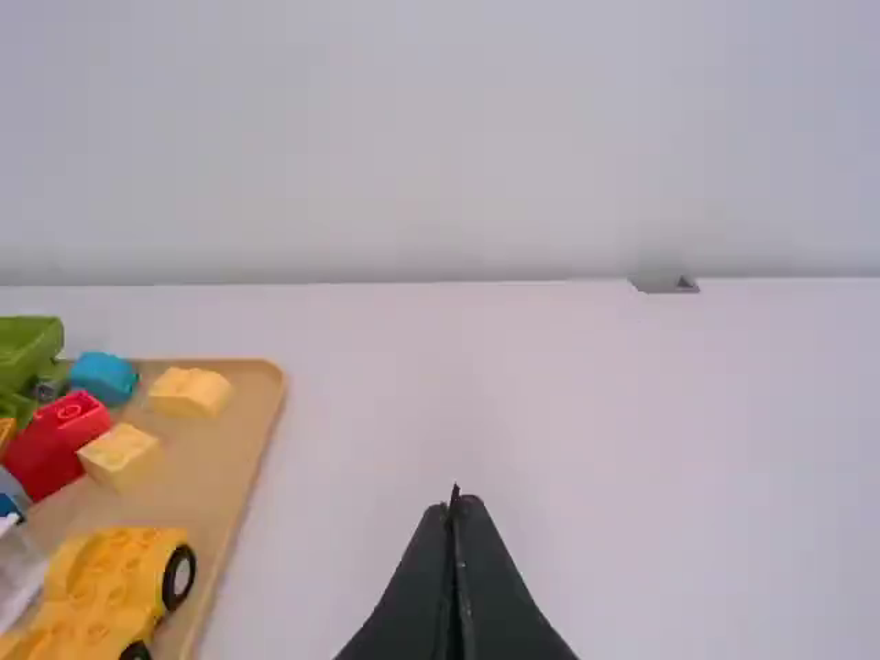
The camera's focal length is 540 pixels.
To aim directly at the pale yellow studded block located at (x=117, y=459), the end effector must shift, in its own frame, down.
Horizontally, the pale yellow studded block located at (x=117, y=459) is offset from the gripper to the left.
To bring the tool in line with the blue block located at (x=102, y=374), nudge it left.
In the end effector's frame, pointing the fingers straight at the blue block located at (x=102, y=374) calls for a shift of 25cm left and 12cm down.
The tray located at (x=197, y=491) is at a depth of 33cm.
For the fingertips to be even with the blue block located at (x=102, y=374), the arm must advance 26cm.
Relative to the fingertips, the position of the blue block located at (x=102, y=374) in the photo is higher.
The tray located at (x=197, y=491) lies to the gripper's left.
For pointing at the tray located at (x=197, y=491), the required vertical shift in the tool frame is down.
